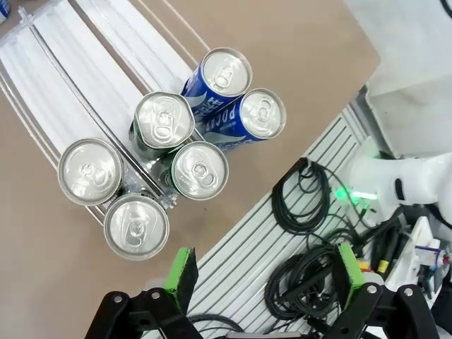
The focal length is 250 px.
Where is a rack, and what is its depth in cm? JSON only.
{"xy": [68, 90], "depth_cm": 28.6}
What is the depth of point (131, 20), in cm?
31.5
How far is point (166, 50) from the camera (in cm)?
33.6
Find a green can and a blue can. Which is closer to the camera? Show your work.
Green can: pixel (162, 125), depth ≈ 20.4 cm
Blue can: pixel (255, 118), depth ≈ 23.9 cm
Comparison: 20.4 < 23.9
Closer to the camera: green can
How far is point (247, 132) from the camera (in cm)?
23.6
